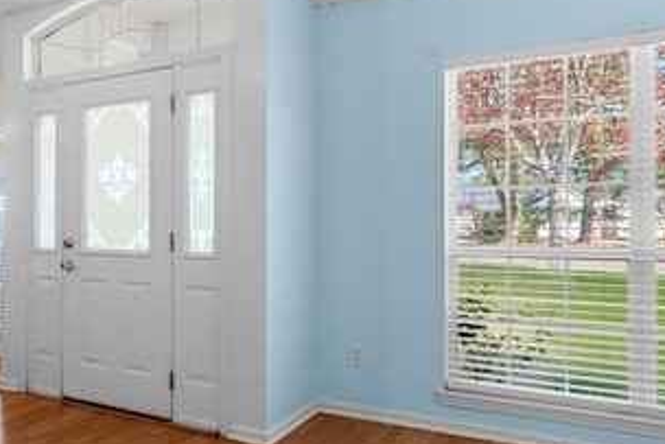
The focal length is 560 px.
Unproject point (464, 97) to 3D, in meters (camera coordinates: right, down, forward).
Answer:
(0.76, -0.74, 3.43)

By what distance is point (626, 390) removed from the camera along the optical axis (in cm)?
309

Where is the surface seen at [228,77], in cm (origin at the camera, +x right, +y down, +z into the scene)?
(-63, -85, 325)

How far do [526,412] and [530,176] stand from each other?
51.8 inches

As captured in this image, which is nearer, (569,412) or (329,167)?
(569,412)

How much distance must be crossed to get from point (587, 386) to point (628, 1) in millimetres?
2036

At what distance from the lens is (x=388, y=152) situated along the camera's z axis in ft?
11.7

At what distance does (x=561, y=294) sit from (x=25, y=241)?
3604 millimetres

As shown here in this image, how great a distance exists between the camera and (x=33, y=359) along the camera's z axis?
3903 mm

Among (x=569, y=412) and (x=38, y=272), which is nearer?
(x=569, y=412)

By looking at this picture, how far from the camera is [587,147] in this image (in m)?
3.17

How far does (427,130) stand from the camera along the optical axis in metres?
3.46

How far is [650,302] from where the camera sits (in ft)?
10.0

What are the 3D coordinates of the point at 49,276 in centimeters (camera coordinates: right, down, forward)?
(-206, 40, 384)

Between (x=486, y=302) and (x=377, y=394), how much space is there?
35.1 inches

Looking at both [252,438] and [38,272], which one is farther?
[38,272]

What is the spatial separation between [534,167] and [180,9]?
2358 mm

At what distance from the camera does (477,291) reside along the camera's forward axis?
3388mm

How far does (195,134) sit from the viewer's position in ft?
11.1

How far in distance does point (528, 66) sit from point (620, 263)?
1.18m

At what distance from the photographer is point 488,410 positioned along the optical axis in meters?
3.31
